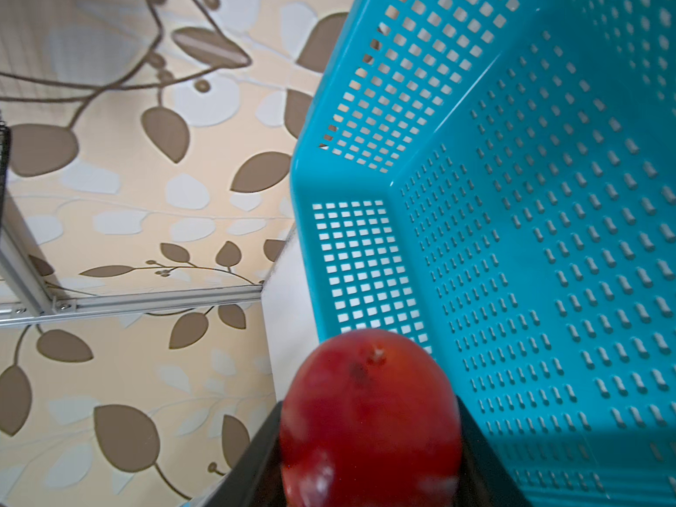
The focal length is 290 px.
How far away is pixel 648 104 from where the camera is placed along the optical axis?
132 mm

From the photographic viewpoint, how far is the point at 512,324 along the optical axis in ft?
0.673

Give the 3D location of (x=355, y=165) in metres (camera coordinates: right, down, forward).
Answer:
(0.019, -0.083, 0.293)

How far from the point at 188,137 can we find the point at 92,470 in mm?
602

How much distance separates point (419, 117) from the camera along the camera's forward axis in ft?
0.824

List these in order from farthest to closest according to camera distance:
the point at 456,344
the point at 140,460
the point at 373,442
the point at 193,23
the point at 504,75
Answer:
the point at 140,460
the point at 193,23
the point at 456,344
the point at 504,75
the point at 373,442

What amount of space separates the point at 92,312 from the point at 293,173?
0.661 meters

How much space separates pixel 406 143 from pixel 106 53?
1.032 feet

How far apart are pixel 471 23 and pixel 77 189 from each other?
526mm

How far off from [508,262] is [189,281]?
724 millimetres

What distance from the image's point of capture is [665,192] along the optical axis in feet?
0.430

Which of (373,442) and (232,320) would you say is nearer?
(373,442)

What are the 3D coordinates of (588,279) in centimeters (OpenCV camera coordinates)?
(15.0, 1.5, 16.2)

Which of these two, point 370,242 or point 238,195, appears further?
point 238,195

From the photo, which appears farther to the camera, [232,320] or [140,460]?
[232,320]

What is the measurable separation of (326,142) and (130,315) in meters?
0.700

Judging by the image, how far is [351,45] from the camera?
0.677 ft

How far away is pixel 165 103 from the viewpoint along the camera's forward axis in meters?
0.371

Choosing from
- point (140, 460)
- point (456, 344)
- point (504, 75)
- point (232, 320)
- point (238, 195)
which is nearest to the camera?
point (504, 75)

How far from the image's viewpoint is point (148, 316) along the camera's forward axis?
75.1cm

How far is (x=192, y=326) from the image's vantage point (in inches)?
30.59

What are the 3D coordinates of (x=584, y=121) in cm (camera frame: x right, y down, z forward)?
(14.8, -7.5, 16.1)

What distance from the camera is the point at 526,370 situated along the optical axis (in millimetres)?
195
